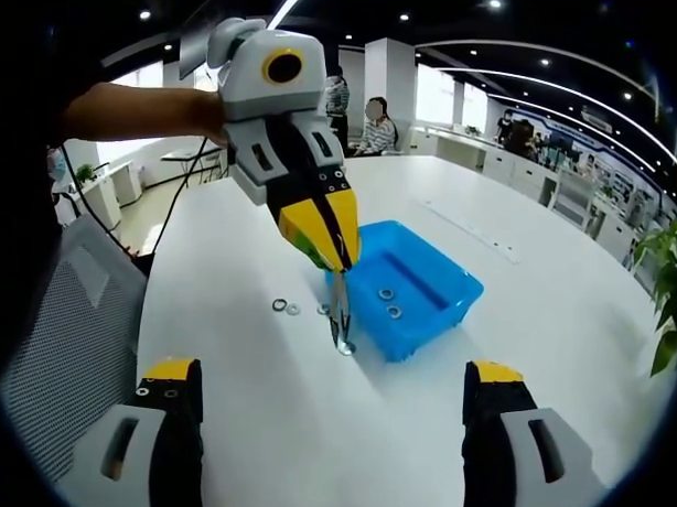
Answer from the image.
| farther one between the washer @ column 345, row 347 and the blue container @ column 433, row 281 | The blue container |
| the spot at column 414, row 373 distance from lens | 19.1 centimeters |
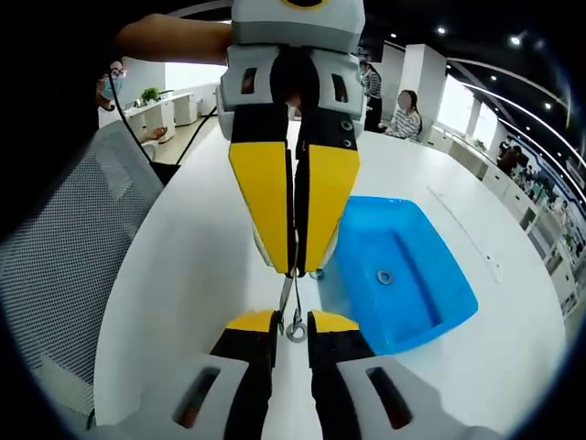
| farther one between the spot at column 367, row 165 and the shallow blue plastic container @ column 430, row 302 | The spot at column 367, row 165 |
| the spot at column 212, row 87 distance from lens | 323.7 centimeters |
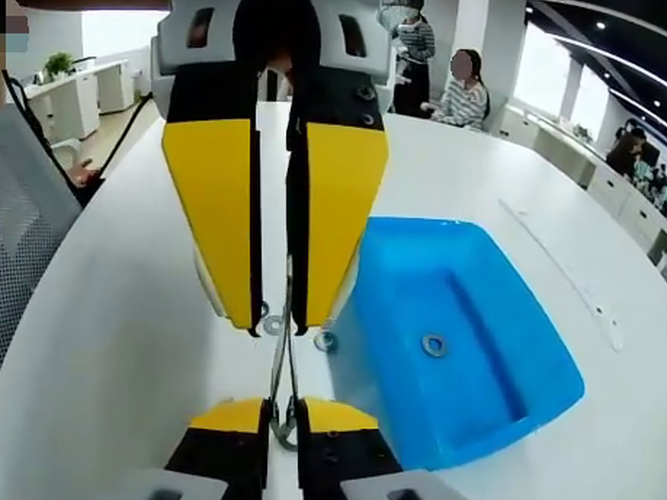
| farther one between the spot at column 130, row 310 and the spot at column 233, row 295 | The spot at column 130, row 310 |
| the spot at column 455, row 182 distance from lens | 45.7 centimeters |
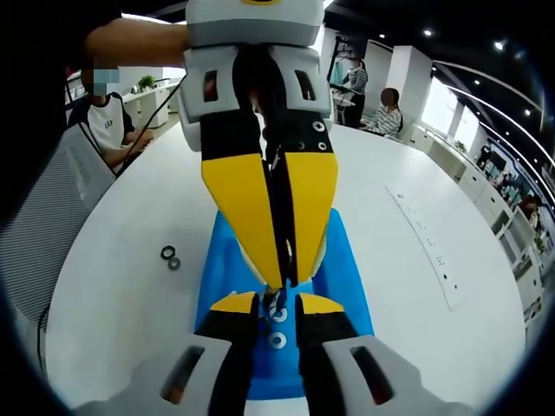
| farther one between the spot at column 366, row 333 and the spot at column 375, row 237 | The spot at column 375, row 237 |
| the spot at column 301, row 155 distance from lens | 6.5 centimeters |
